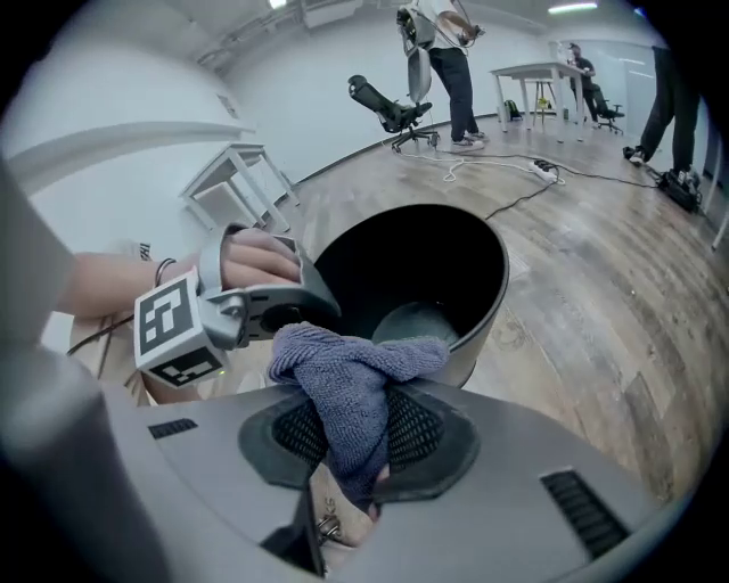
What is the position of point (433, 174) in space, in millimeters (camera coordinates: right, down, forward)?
(434, -699, 899)

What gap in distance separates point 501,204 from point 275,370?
2.638ft

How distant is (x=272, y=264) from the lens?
14.2 cm

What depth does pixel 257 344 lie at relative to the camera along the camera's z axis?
552 mm

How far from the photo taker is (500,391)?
227mm

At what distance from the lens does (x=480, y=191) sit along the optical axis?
2.007 ft

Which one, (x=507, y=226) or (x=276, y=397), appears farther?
(x=507, y=226)

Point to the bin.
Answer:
[484,314]

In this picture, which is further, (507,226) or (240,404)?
(507,226)

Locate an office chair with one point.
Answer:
[392,107]

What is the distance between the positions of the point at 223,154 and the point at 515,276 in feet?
5.223

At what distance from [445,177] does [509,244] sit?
0.661m

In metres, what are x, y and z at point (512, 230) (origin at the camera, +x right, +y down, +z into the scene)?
(0.462, -0.181, 0.420)

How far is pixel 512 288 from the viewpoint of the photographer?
0.324m

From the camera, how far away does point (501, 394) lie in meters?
0.223

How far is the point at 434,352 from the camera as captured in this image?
3.59 inches

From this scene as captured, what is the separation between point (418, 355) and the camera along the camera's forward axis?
0.088 metres

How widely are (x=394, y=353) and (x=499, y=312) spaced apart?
1.148 feet

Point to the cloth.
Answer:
[353,375]
